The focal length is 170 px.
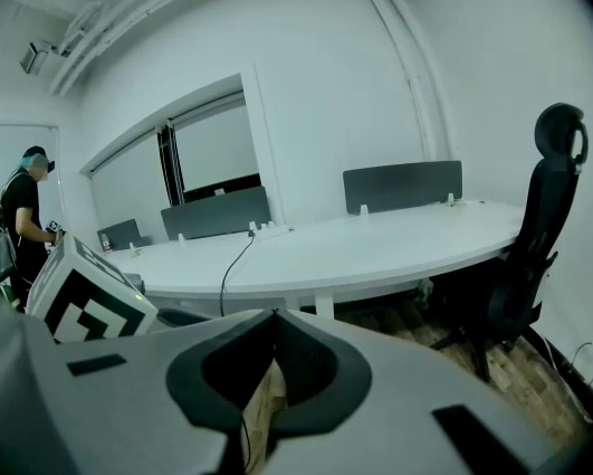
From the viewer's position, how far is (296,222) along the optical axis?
1040mm

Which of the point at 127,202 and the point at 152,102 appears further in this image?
the point at 127,202

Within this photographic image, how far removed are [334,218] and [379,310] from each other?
81.4cm

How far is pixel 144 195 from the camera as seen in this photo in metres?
1.127

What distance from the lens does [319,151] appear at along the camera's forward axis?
0.916 metres

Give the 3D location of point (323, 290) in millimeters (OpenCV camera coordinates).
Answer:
(73, 141, 448)

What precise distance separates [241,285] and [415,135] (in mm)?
1259

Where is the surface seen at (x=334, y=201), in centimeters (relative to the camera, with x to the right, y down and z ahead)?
(22.9, -21.2, 99.9)

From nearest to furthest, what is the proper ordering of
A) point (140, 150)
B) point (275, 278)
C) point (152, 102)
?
1. point (275, 278)
2. point (152, 102)
3. point (140, 150)

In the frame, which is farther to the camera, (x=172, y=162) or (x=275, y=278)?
(x=172, y=162)

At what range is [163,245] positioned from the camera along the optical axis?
3.304ft

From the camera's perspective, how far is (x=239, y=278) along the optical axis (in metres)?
0.452

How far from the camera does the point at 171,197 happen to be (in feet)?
3.812

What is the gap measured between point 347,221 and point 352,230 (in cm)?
15.4

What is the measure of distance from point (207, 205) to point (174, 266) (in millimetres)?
461

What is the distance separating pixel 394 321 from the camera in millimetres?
1068

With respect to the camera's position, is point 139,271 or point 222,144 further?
point 222,144

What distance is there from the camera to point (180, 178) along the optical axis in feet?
3.722

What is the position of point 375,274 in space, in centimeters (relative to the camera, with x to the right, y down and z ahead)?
(19.0, 8.8, 39.0)

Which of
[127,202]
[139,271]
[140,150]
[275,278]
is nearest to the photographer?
[275,278]

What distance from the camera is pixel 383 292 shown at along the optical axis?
3.946ft

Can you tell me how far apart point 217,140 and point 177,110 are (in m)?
0.420

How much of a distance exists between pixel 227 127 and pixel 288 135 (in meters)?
0.514
